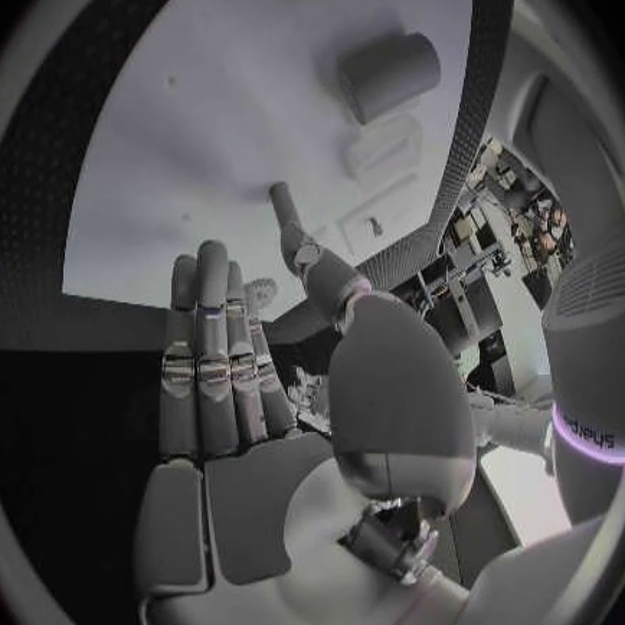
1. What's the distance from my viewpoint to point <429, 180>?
21.6 cm
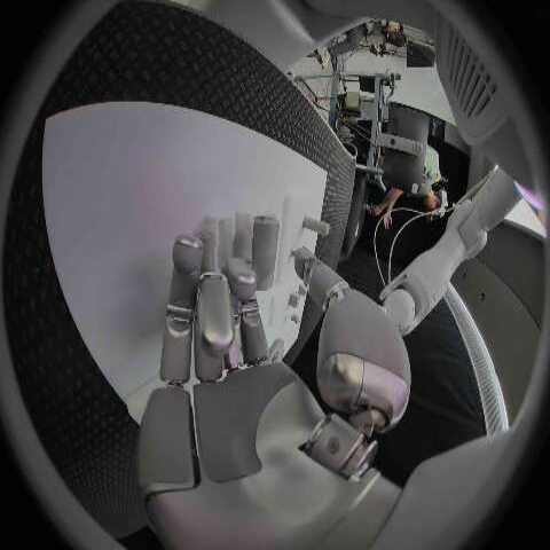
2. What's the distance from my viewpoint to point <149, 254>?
8.7 cm
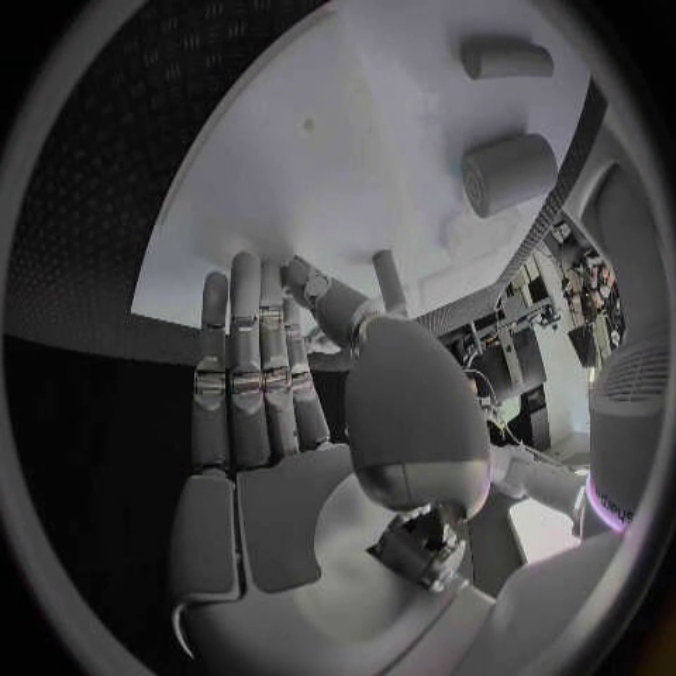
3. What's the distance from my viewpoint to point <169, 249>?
8.5 cm
